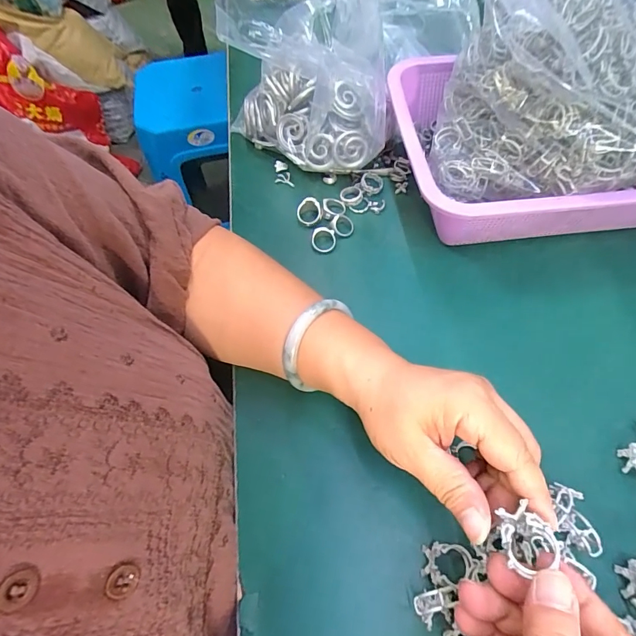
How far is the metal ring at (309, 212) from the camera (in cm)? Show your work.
Edges: (309, 196), (309, 227)
Real span ≈ 3.1 cm
Span in pixels = 227 - 196 = 31 px
Focal length ≈ 400 px
Distance = focal length × real span / span in pixels = 400 × 3.1 / 31 = 40.0 cm
